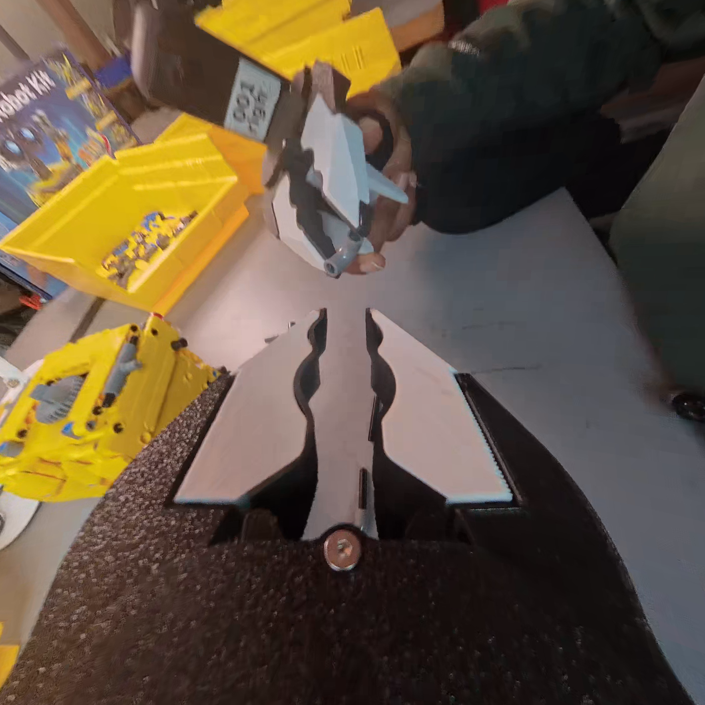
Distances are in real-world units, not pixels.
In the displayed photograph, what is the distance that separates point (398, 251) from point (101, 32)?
476.6cm

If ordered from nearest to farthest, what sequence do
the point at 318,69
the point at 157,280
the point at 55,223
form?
the point at 318,69 → the point at 157,280 → the point at 55,223

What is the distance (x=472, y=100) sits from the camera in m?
0.25

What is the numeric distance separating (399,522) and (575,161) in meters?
0.31

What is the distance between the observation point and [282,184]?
198 millimetres

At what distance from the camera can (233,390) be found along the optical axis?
0.09 meters

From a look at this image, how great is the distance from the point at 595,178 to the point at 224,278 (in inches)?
15.06

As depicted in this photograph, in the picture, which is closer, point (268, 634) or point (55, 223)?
point (268, 634)

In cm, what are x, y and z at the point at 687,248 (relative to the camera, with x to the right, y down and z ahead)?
(16.2, -5.1, 15.5)

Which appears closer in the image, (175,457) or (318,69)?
(175,457)

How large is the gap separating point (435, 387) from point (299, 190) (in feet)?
0.50

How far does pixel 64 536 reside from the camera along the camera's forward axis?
0.26 m

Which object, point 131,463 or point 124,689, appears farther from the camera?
point 131,463

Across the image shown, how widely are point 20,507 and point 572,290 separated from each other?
489 millimetres

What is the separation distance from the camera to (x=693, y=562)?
0.14 meters

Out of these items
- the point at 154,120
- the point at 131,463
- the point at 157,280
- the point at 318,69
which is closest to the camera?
the point at 131,463

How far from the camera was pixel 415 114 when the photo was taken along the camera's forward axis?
25.2 cm

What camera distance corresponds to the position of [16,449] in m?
0.18

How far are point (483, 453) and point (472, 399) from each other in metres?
0.02

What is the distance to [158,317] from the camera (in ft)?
0.69

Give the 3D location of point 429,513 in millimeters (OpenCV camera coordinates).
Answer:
(15, 31, 62)

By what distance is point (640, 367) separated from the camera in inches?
7.14

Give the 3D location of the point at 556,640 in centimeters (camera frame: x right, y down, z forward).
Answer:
(2.7, 3.8, 4.4)
